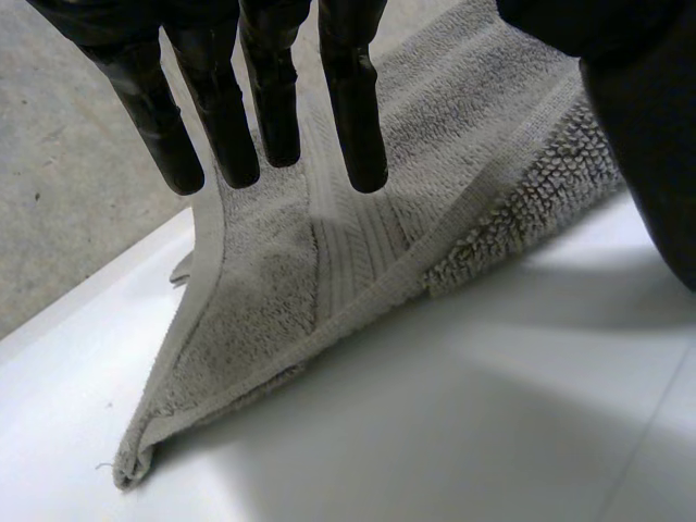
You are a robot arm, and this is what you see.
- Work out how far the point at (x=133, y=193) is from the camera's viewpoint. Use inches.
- The camera is 20.1 inches from the point at (x=133, y=193).
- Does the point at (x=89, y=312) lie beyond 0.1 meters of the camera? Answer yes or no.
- yes
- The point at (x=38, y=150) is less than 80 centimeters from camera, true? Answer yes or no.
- yes
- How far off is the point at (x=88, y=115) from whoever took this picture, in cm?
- I'd estimate 47.7 centimeters.
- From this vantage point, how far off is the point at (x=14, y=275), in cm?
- 45.4 centimeters or so.
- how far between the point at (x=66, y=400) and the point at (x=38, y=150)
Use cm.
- I get 36.3 centimeters.
